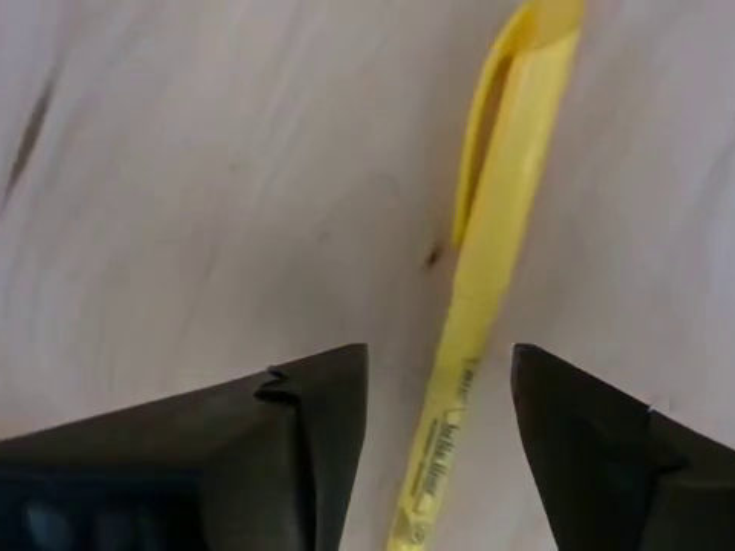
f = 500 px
### distance the spot at (682, 29) and the yellow pen at (481, 291)
Roughly is fine.
approximately 3 inches

### distance the spot at (401, 406) and the spot at (141, 277)
Roughly is fine.
approximately 3 inches

### distance the spot at (593, 389) and the spot at (34, 331)
Roughly is fine.
approximately 5 inches

